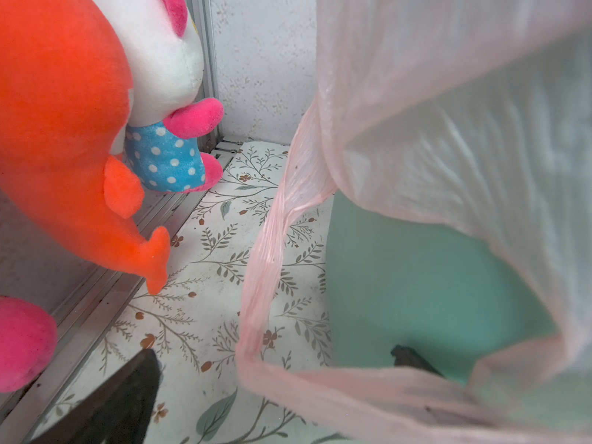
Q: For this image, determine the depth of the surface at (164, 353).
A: 0.186 metres
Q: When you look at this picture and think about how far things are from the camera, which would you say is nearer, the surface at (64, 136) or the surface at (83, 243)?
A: the surface at (64, 136)
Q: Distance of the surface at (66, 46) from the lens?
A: 0.115 metres
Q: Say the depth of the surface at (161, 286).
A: 0.215 metres
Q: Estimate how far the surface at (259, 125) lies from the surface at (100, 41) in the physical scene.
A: 0.325 metres
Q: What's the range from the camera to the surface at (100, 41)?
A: 0.126 metres
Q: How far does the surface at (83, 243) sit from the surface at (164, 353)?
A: 0.096 metres
